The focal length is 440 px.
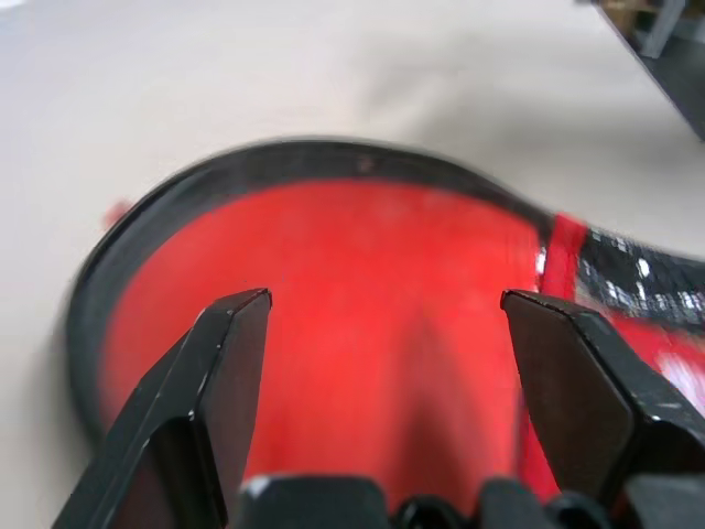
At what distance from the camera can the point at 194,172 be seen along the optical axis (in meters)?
0.193

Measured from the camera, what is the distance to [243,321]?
0.080 metres

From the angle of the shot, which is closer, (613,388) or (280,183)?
(613,388)

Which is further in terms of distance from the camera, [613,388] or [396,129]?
[396,129]

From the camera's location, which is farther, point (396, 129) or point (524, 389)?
point (396, 129)

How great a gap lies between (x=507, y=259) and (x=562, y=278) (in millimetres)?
21

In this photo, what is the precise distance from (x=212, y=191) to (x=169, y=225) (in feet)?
0.085

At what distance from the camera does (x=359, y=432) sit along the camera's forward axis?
0.399 ft

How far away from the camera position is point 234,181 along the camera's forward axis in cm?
19.5

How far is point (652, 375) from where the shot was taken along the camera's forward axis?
0.063 m

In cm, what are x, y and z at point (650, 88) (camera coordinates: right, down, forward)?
(22.7, -13.6, 31.9)

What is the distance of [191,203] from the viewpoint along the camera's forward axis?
184 millimetres

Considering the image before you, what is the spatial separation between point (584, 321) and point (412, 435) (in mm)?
65

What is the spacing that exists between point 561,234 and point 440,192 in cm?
5.5

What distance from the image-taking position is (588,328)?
7.2 centimetres

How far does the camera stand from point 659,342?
14.0 centimetres

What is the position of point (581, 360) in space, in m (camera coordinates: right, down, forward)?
(0.038, 0.015, 0.070)

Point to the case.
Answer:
(364, 287)
